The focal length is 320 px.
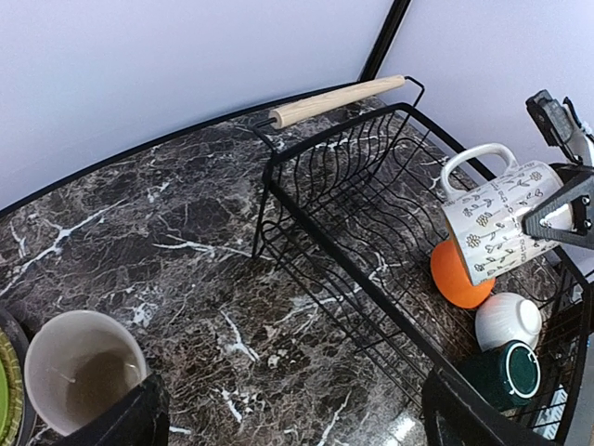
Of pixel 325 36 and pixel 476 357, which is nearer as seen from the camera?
pixel 476 357

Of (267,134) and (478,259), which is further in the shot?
(267,134)

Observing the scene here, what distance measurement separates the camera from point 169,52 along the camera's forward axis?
0.400 m

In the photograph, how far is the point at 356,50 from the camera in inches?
27.86

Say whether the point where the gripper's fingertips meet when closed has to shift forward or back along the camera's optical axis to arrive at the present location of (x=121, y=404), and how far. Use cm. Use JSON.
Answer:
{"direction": "back", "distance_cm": 2.4}

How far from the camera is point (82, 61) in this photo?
31.3cm

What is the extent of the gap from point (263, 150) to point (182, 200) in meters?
0.172

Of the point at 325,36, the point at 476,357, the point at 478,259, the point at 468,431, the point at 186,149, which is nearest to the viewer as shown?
the point at 468,431

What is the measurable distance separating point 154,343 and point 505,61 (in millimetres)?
822

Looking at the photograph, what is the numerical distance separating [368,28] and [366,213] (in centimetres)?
49.2

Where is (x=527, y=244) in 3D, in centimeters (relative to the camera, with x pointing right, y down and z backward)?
(20.9, 1.8, -22.5)

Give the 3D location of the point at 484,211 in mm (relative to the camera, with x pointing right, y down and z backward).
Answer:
(171, -11, -242)

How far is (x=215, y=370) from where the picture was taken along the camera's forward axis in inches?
12.40

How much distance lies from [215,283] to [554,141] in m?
0.407

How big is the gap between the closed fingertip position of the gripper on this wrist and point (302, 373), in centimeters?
26.8

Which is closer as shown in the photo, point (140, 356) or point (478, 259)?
point (140, 356)

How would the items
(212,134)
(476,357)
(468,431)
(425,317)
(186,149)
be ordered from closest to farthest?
(468,431) < (476,357) < (425,317) < (186,149) < (212,134)

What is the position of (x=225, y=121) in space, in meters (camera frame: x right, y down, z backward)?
(-0.117, -0.187, -0.553)

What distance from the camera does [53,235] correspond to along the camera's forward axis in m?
0.346

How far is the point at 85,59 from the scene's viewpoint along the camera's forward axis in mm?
315

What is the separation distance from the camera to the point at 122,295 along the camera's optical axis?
33.3cm

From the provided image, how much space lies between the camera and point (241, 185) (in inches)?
18.62

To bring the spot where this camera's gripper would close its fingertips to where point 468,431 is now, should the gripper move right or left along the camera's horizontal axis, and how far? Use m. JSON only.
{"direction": "right", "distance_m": 0.043}

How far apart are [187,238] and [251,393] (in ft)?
0.684

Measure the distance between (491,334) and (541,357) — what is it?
199 mm

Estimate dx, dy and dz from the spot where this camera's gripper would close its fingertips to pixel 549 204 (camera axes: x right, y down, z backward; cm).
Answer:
(21.5, -7.0, -11.2)

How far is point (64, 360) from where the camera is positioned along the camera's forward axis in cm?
19.2
